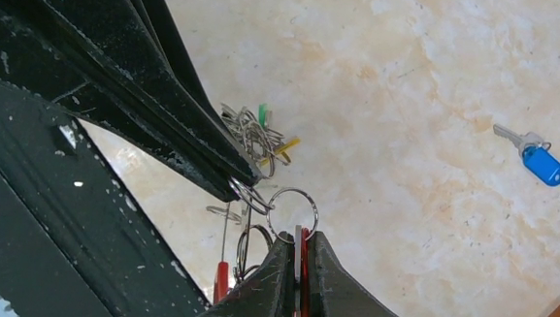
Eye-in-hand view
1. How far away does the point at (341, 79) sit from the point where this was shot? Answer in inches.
13.5 in.
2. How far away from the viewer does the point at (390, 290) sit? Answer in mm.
357 mm.
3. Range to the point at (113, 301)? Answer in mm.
332 mm.
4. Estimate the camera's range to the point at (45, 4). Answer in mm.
85 mm.
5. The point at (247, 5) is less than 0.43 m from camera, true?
Yes.
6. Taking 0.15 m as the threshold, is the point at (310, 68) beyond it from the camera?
Yes.
